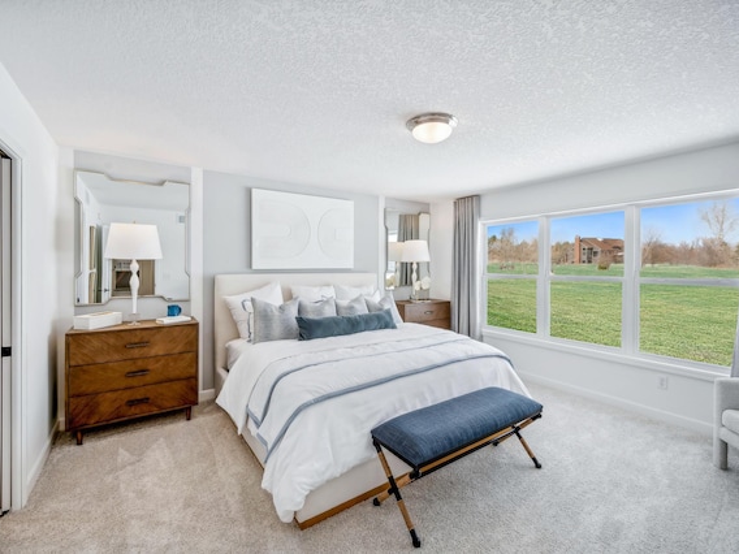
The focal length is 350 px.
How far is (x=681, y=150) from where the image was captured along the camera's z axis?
2.92 m

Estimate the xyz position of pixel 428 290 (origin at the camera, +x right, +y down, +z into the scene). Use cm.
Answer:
(92, 21, 544)

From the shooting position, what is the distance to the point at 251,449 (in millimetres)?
2577

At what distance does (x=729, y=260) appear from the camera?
314 cm

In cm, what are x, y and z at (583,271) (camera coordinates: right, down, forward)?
(258, -7, 420)

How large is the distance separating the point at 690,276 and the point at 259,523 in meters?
4.05

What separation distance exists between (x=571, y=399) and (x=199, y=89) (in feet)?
13.8

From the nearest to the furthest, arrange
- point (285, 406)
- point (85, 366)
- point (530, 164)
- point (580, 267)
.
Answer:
point (285, 406) < point (85, 366) < point (530, 164) < point (580, 267)

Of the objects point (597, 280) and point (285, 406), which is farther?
point (597, 280)

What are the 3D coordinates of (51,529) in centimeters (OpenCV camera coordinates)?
(-162, 129, 182)

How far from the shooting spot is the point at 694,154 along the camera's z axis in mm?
2967

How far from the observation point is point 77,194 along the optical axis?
121 inches

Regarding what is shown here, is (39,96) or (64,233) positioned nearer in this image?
(39,96)

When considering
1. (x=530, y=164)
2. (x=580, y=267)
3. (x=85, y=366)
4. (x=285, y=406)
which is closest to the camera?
(x=285, y=406)

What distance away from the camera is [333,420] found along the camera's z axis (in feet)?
6.37

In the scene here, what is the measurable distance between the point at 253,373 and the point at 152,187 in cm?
214

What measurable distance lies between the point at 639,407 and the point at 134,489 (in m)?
4.14

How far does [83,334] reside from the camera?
2709 millimetres

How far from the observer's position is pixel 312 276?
4.23 metres

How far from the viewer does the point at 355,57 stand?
1690mm

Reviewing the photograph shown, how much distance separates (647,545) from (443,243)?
4.08 meters

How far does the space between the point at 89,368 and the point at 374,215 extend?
3.42 metres

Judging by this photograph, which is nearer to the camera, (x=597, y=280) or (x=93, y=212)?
(x=93, y=212)
